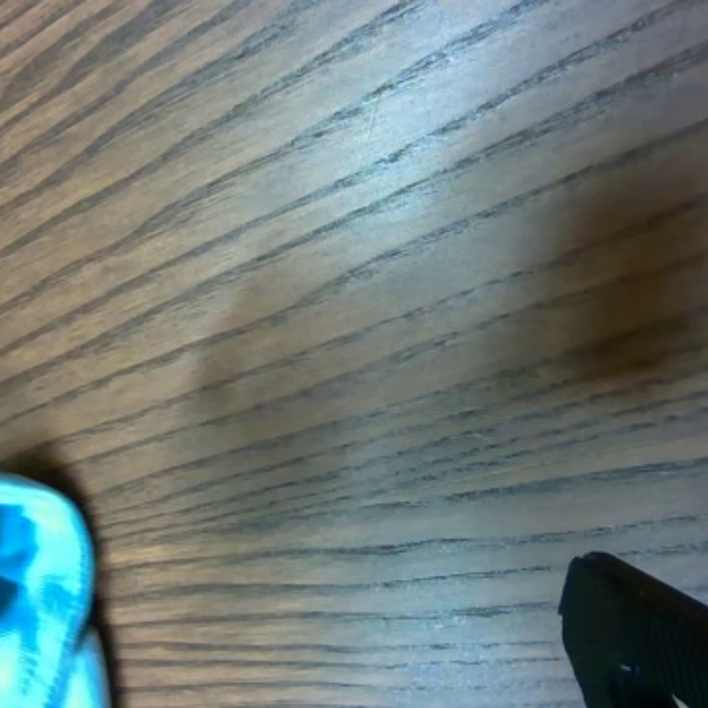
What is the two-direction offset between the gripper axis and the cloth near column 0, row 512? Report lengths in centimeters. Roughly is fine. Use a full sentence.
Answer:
The alignment correction needed for the cloth near column 0, row 512 in the tool frame is 7 centimeters left and 4 centimeters down.
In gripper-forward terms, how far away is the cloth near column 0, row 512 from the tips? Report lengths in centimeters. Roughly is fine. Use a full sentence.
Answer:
The remaining forward travel before the fingers are even with the cloth near column 0, row 512 is 7 centimeters.
